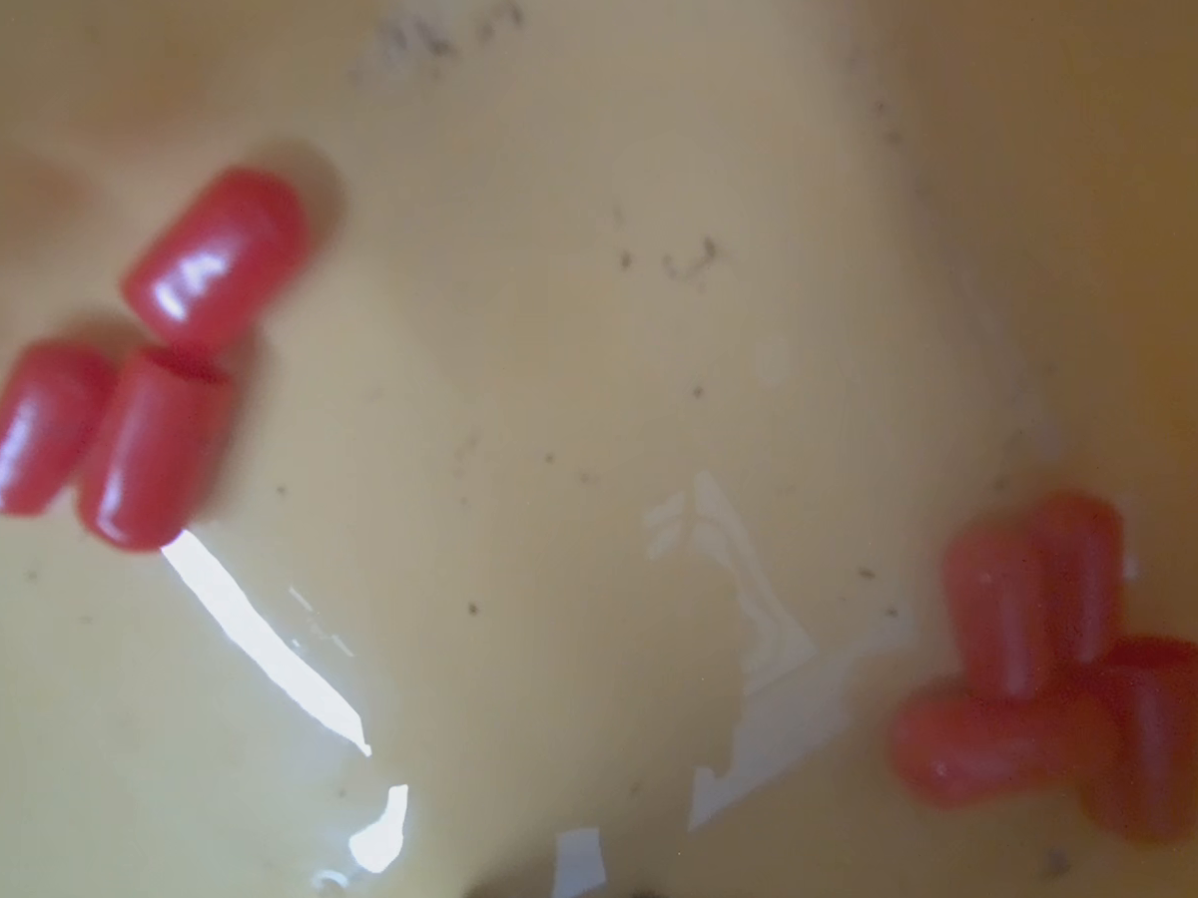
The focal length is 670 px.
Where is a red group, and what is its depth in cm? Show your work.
Pixel: (131, 428)
Edges: (77, 501), (218, 176)
Apparent size = sqrt((218 - 77)**2 + (501 - 176)**2) = 354 px
Physical size ~ 3.6 cm
Distance = focal length * physical size / apparent size = 670 * 3.6 / 354 = 6.8 cm
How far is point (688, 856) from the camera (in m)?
0.09
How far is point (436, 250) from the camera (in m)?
0.07
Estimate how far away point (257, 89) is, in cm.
6.7
